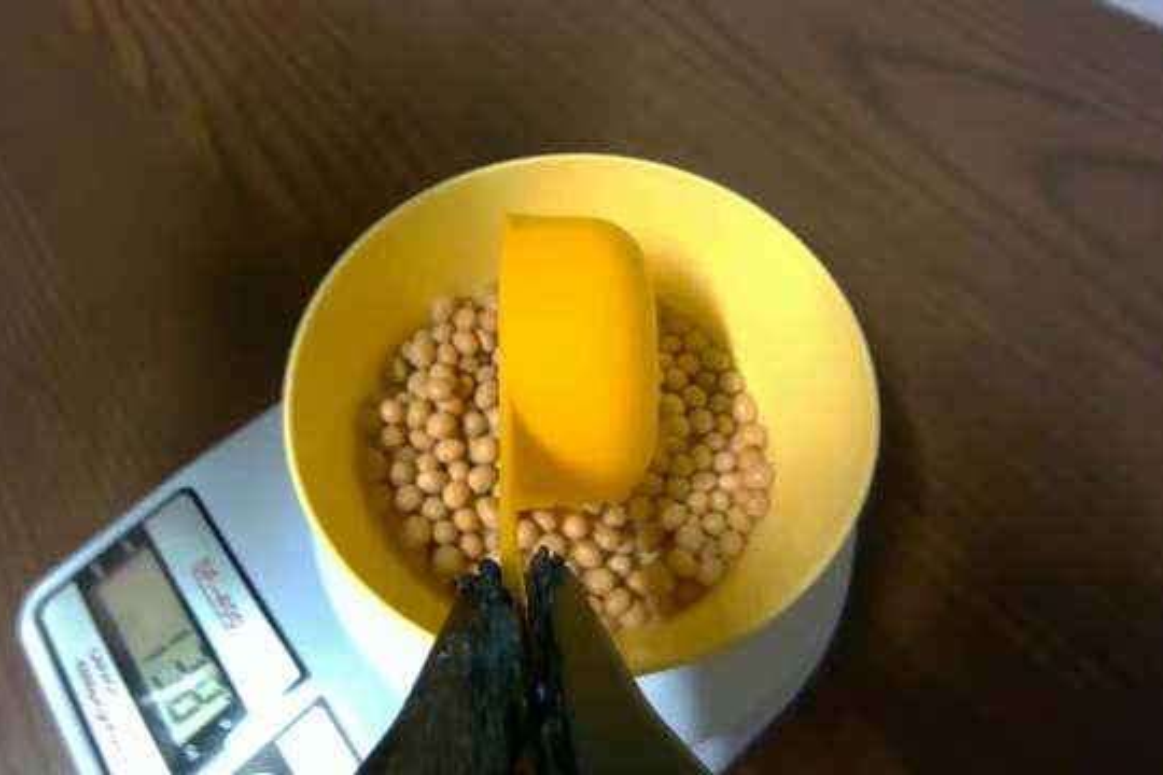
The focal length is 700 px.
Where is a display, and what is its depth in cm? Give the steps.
Location: (188, 698)
Endpoints: (134, 662), (194, 628)
Span in the image = √((194 − 134)² + (662 − 628)²) = 69 px
Physical span ≈ 1.8 cm
Distance from the camera = focal length × physical span / span in the image = 700 × 1.8 / 69 = 18.3 cm
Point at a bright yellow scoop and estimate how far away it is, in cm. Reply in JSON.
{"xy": [580, 362], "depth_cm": 11.6}
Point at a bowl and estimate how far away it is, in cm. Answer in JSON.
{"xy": [737, 272], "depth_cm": 16.1}
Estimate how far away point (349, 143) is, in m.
0.294
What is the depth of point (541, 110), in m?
0.296
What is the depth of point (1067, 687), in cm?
18.4
